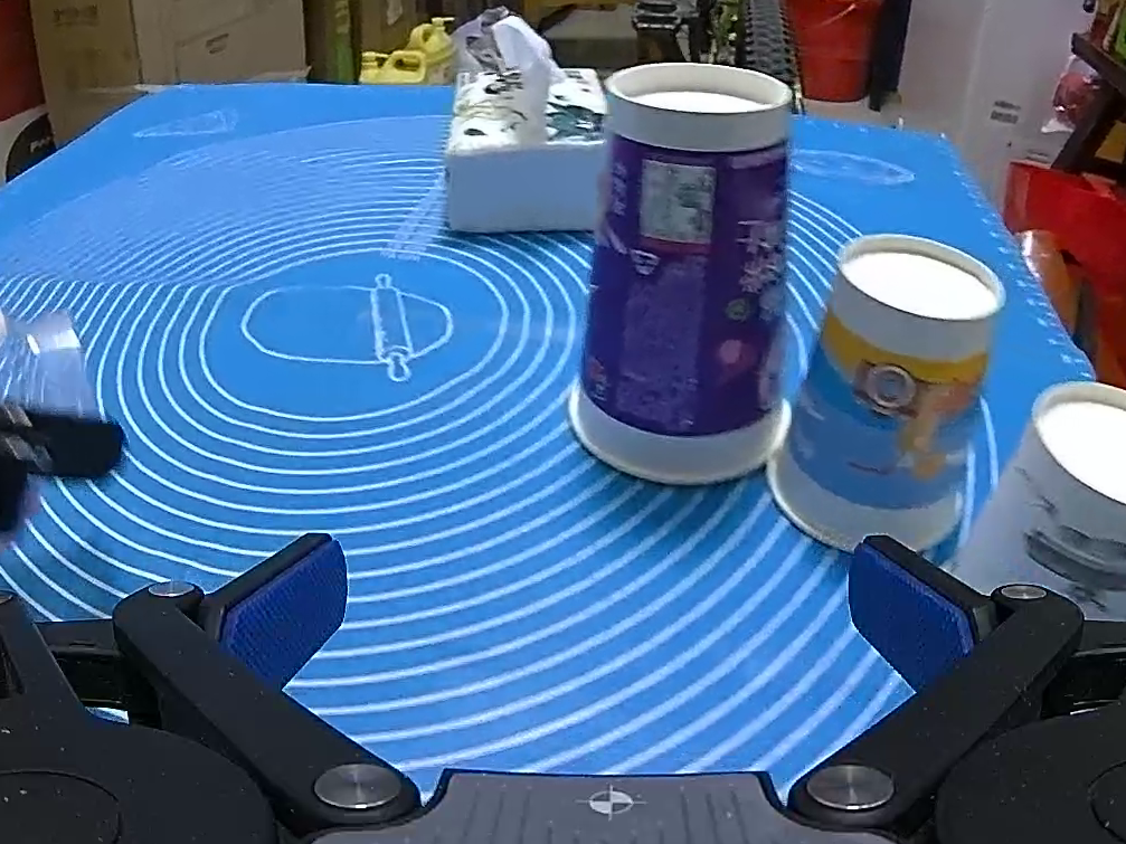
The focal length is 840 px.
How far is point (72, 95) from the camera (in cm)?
99.1
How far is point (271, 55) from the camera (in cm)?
120.3
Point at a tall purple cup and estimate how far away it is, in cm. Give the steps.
Location: (678, 396)
Opposite edges: (677, 483), (682, 65)
Size in the image = √((682 - 677)² + (483 - 65)²) = 418 px
Real size ≈ 13.6 cm
Depth = focal length · real size / size in the image = 840 · 13.6 / 418 = 27.3 cm
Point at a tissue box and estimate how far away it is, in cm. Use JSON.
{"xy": [510, 179], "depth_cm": 40.8}
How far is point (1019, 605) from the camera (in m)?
0.09
